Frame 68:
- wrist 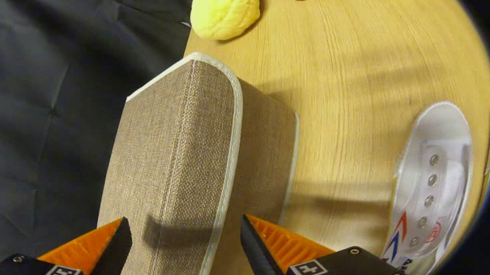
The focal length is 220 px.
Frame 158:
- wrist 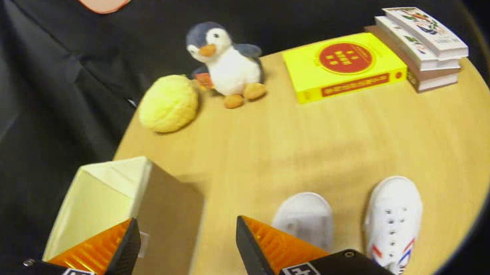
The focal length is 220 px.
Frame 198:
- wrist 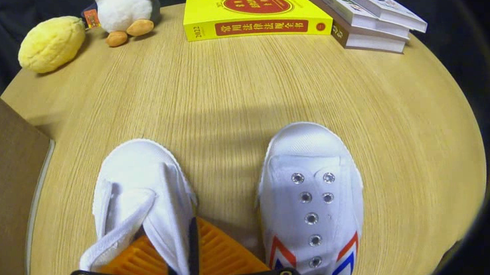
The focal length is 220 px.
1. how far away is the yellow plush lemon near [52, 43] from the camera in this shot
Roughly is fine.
262 mm.
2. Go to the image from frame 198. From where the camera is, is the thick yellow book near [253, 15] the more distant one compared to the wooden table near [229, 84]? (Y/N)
Y.
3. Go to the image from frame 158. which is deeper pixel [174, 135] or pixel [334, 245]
Pixel [174, 135].
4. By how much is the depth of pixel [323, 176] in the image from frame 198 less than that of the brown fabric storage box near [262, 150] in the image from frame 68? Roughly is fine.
72 mm.
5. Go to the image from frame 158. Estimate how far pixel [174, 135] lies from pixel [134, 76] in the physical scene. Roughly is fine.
600 mm.
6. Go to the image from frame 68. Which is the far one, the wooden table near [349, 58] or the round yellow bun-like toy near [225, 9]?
The round yellow bun-like toy.
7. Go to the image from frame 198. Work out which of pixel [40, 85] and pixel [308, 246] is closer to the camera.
Pixel [308, 246].
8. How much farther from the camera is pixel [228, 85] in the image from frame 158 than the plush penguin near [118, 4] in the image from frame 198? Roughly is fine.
204 mm.
